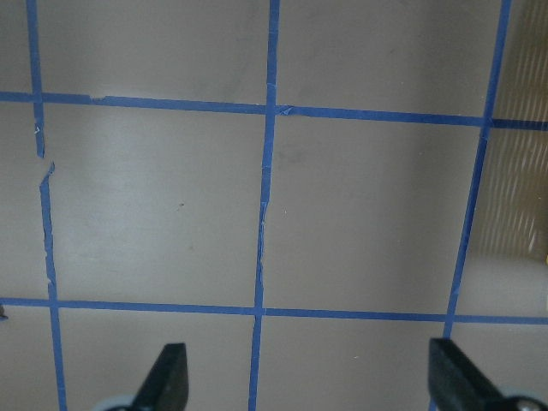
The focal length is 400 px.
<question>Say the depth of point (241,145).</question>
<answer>43.5cm.</answer>
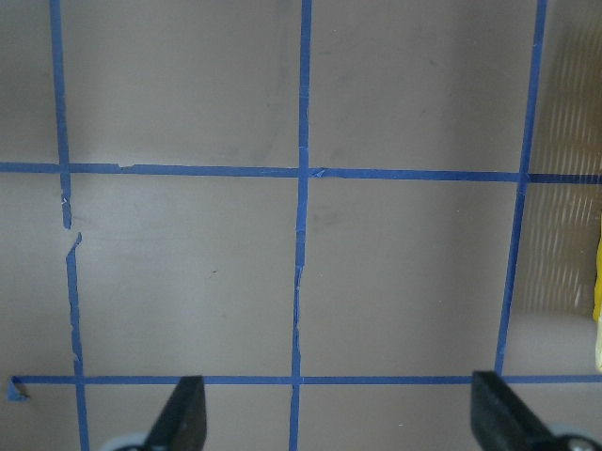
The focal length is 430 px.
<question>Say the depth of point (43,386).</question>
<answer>49.4cm.</answer>
